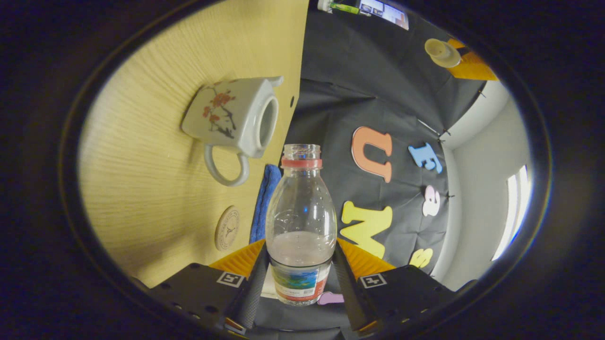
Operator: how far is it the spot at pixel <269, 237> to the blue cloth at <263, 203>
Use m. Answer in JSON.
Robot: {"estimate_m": 0.31}
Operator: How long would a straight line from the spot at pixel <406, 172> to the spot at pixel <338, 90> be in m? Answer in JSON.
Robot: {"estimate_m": 0.80}
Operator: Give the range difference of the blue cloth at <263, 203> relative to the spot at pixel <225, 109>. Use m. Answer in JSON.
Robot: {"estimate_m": 0.33}
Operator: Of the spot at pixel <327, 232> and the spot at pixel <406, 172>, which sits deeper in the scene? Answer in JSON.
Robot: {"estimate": "spot at pixel <406, 172>"}
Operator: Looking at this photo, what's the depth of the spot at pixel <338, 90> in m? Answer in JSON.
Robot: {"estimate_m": 0.92}
